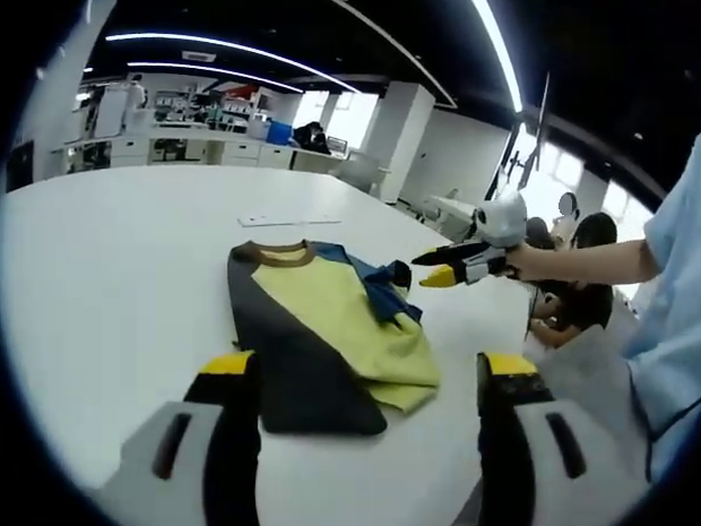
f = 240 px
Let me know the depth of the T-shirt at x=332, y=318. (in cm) About 31.0 cm
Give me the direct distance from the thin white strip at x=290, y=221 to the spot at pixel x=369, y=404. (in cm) About 46.3 cm
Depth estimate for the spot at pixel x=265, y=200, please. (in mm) About 633 mm
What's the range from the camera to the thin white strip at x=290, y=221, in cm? About 56.2 cm
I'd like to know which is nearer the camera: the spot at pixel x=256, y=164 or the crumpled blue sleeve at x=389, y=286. The crumpled blue sleeve at x=389, y=286
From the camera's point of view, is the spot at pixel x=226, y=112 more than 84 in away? Yes
